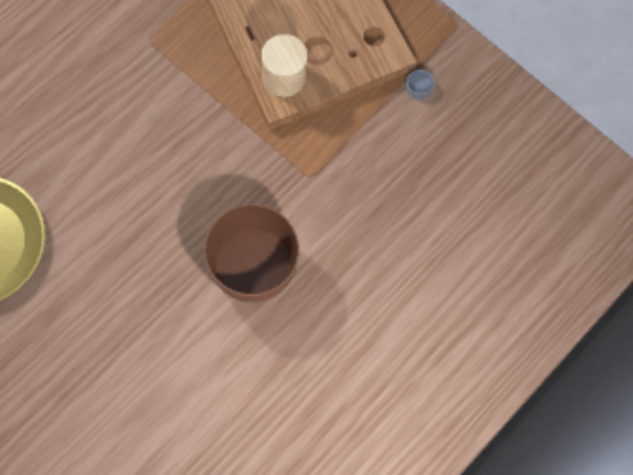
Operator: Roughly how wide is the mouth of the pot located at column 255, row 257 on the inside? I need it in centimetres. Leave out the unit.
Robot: 10.2
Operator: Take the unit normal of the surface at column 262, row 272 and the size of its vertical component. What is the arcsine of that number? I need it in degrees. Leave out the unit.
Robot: 90
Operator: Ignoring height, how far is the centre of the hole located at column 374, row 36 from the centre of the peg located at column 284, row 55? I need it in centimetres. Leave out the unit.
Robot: 12.7
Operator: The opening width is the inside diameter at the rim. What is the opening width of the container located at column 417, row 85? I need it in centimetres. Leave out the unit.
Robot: 3.2
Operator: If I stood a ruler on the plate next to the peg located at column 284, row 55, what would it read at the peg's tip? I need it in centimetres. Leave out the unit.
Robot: 5.5
